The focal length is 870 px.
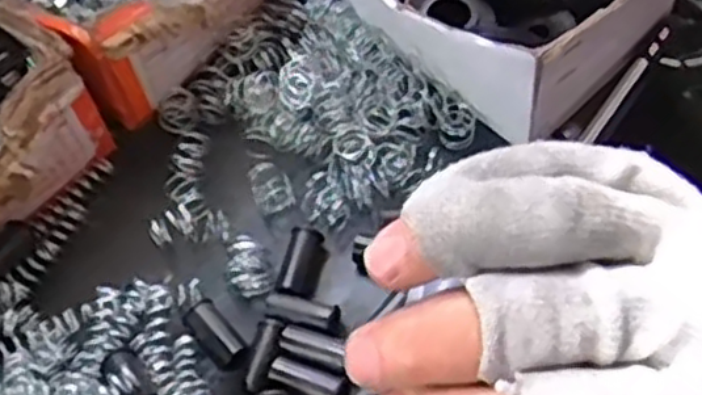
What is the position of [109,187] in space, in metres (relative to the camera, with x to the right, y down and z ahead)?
(-0.122, -0.006, 0.446)

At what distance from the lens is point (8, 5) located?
42.5 centimetres

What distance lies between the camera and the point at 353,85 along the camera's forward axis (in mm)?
441

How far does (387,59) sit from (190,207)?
125 millimetres

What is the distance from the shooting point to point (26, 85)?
1.292ft

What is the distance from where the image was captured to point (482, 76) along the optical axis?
403mm

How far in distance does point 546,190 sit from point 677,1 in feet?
1.04

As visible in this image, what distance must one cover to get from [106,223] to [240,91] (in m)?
0.09

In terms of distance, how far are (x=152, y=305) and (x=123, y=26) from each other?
132 mm

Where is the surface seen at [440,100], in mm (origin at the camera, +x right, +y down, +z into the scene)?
(45, -49, 432)

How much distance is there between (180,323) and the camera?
39.9 centimetres

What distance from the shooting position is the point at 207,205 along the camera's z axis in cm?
43.4

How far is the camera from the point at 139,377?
0.37m

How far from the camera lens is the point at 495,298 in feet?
0.63

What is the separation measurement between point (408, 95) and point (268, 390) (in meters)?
0.16

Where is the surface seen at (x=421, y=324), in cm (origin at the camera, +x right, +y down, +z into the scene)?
(1.6, 2.9, 20.0)

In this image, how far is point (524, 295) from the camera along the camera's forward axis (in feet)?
0.62

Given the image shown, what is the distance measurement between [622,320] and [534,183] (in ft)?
0.12
